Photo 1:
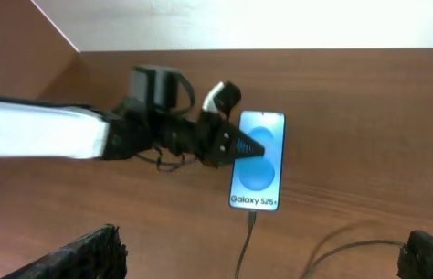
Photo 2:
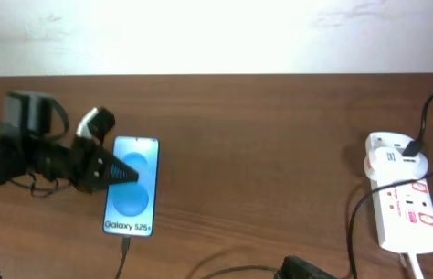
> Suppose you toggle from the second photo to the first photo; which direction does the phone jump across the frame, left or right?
right
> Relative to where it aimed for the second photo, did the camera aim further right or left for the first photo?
left
